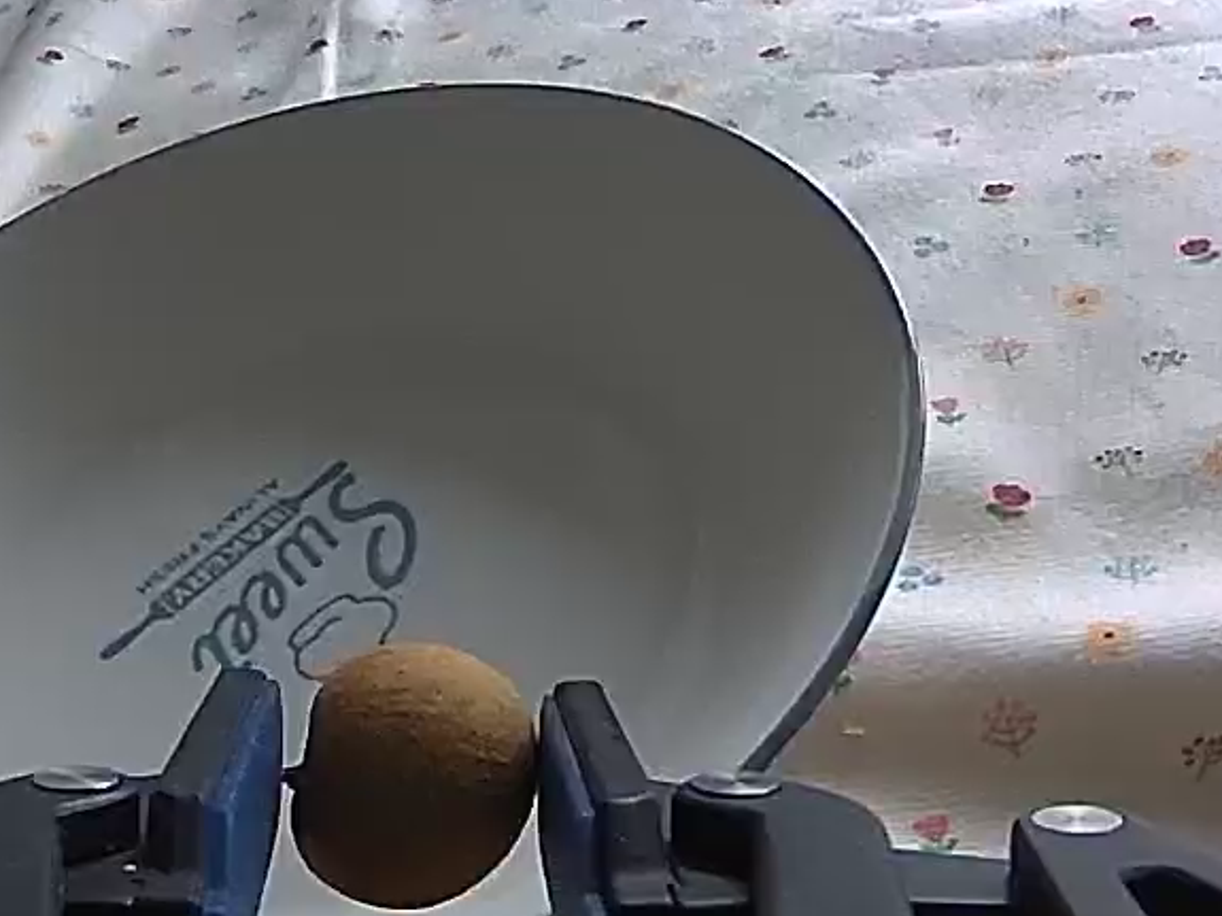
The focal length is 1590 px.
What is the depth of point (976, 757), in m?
0.201
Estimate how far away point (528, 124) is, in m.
0.297
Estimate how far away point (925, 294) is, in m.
0.283
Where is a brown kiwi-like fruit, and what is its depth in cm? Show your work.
Position in the image: (419, 774)
Opposite edges: (413, 642), (413, 910)
Size in pixels = 910 - 642 = 268 px
Real size: about 2.4 cm
Depth = focal length * real size / size in pixels = 1590 * 2.4 / 268 = 14.2 cm
